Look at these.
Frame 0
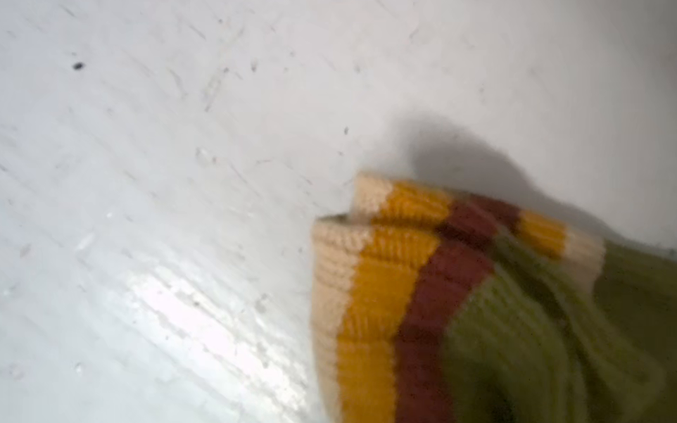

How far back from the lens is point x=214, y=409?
10.2 cm
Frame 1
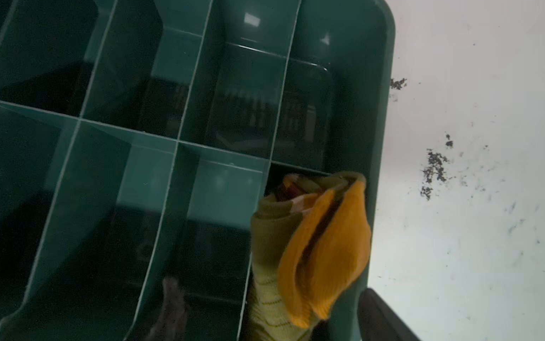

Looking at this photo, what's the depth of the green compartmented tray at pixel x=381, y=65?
15.2 cm
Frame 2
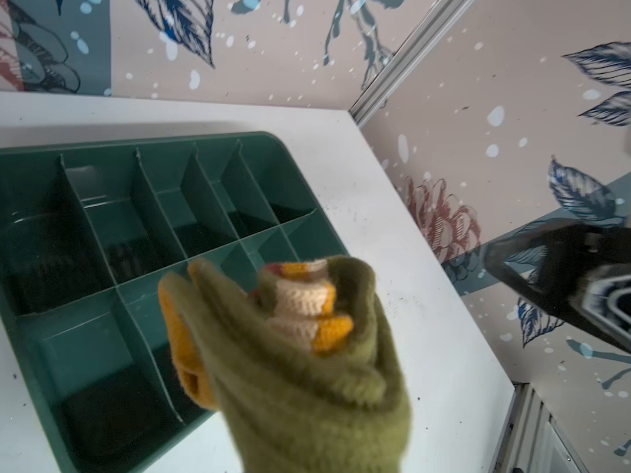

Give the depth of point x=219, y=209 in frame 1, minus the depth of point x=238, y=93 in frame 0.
11.6 cm
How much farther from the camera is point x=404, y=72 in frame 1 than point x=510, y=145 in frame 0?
15.9 cm
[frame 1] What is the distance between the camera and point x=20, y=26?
15.3 cm
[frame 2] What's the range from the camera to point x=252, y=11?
41.5 cm
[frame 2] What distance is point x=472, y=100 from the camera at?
61.0 cm
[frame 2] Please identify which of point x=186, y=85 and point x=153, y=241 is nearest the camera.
point x=153, y=241
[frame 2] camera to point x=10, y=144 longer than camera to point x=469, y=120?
no
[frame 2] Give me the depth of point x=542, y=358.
63.8 cm
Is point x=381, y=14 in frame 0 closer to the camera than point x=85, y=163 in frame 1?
yes
